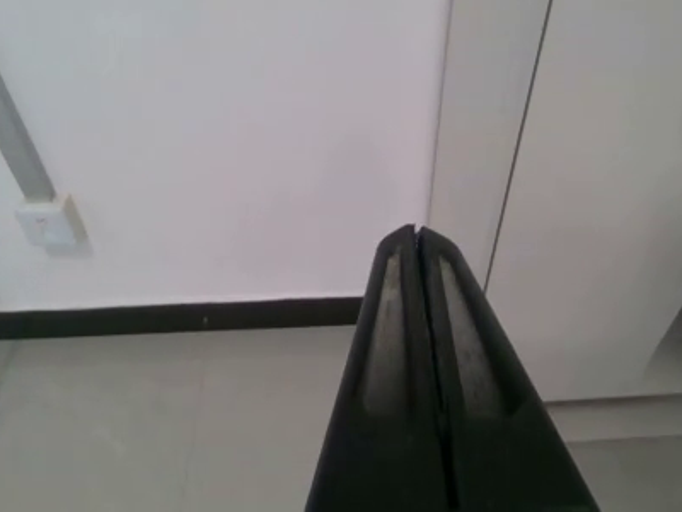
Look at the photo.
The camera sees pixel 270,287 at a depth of 31.2 inches.
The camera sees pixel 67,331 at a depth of 32.3 inches.
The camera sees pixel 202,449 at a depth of 28.4 inches.
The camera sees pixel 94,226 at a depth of 27.9 inches.
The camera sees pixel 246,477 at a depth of 27.5 inches.
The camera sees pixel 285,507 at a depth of 26.4 inches.
